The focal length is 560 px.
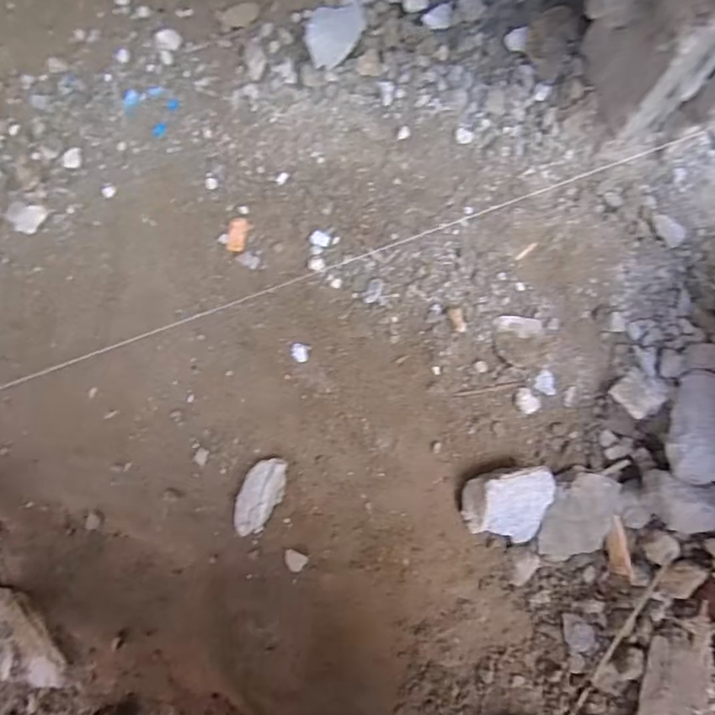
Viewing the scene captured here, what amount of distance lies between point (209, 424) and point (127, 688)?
0.224 m

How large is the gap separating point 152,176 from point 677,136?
16.72 inches

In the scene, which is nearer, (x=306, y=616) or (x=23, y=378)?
(x=306, y=616)

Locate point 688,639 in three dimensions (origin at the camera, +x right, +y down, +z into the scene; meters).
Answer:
(0.252, 0.215, 0.419)

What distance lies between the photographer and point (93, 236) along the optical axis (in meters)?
0.476

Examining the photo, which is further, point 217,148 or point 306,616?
point 217,148

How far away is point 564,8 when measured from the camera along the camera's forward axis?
425 mm

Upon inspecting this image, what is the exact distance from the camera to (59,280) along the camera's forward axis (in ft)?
1.553

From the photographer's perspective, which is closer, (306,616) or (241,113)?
(306,616)

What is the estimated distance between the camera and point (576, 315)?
0.427m

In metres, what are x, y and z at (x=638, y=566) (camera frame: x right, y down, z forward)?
(0.225, 0.167, 0.441)

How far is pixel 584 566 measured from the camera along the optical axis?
43.7 centimetres

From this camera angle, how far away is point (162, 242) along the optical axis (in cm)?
46.4

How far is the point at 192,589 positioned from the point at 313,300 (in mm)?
242

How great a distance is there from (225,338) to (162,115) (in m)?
0.199

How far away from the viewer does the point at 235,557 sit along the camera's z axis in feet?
1.392

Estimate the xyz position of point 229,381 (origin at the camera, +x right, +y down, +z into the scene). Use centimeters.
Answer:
(-10.1, 1.9, 44.4)

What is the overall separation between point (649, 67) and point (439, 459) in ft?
0.989

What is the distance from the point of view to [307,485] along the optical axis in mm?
427

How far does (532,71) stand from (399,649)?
45.6 cm

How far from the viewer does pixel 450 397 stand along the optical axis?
0.428m
